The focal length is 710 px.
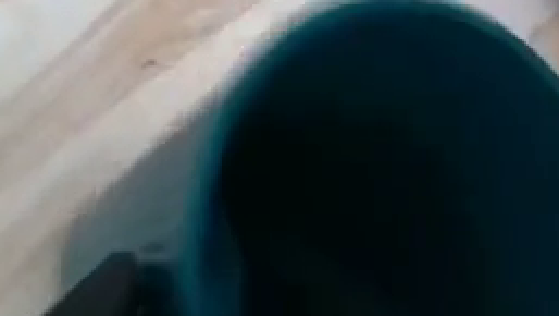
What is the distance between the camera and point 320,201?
0.613 feet

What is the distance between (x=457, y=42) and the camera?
147 millimetres

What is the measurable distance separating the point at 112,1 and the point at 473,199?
12.5 cm

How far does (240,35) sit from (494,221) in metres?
0.120

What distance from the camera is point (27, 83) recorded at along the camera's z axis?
0.192m

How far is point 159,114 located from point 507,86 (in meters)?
0.105

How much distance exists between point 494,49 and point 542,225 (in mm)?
35

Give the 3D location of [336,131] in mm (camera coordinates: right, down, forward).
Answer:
(12, -6, 173)

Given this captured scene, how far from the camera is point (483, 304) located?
0.151 m

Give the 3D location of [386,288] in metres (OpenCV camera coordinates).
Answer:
(0.023, 0.030, 0.170)

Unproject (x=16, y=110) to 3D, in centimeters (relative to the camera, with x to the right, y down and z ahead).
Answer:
(-7.4, -1.3, 18.8)

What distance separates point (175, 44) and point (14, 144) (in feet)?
0.218

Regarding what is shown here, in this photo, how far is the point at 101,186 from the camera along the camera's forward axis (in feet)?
0.645

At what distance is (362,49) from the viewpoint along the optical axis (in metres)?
0.152

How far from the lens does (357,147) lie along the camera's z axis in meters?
0.172

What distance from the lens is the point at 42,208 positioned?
0.604 ft

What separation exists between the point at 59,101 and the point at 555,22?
0.255 meters

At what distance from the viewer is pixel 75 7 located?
8.26 inches
